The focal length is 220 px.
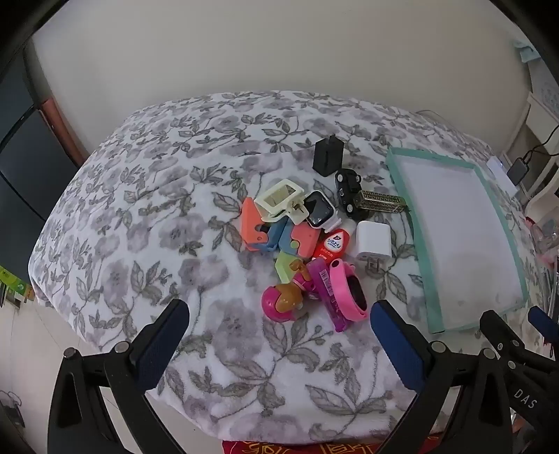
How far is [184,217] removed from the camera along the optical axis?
0.29 m

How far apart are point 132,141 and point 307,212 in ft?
1.79

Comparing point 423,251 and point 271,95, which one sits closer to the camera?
point 423,251

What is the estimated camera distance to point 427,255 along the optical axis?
0.697ft

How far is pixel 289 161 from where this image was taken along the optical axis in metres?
0.33

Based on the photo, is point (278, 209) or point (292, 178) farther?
point (292, 178)

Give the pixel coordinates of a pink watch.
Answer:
[351, 292]

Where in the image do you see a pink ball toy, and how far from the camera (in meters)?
(281, 302), 0.191 meters

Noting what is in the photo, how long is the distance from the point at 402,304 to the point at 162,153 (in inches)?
20.06

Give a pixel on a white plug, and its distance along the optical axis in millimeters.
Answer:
[372, 241], 229 millimeters

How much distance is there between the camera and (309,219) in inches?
9.60

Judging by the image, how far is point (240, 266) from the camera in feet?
0.83

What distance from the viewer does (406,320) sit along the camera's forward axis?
0.20 m

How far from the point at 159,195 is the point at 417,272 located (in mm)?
411

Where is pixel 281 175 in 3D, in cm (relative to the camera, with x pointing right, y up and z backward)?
(0.4, 10.1, -32.2)

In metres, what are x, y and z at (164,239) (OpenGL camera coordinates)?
(-0.164, 0.001, -0.279)

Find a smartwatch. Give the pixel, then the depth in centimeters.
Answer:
(320, 210), 23.8 centimeters

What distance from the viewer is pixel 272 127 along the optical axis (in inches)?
15.41

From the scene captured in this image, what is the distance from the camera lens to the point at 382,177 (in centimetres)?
31.0

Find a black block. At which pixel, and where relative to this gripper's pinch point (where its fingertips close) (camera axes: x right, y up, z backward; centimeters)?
[328, 155], offset (7.2, 15.5, -15.3)

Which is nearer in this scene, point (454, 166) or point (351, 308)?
point (351, 308)

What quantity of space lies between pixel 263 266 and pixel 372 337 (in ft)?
0.49

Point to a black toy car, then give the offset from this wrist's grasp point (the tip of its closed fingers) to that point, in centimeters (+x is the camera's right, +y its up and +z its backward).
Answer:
(348, 190), offset (9.1, 9.9, -13.5)
